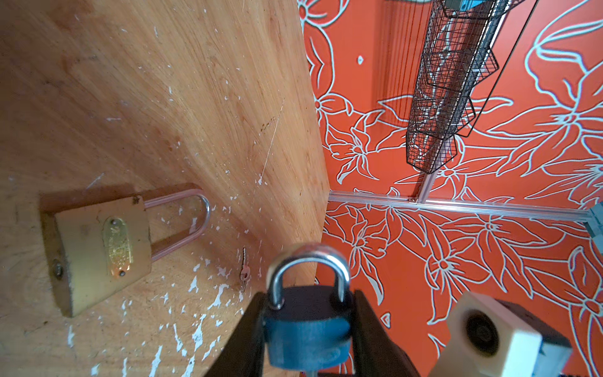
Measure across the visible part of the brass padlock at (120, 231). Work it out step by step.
Real size ≈ 5.6 cm
Edge pixels: (104, 202), (145, 274)
Apparent size = √((145 - 104)² + (274 - 202)²) = 83 px
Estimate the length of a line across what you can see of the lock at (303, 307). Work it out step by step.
Real size ≈ 3.3 cm
Edge pixels: (268, 307), (351, 307)
Apparent size = 351 - 268 = 83 px
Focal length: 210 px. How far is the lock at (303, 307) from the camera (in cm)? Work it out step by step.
Depth = focal length × real size / apparent size = 210 × 3.3 / 83 = 8.3 cm
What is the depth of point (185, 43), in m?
0.193
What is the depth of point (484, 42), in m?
0.434
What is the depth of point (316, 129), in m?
0.666
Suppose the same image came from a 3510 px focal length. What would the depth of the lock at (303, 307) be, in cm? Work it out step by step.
Depth = focal length × real size / apparent size = 3510 × 3.3 / 83 = 139.6 cm
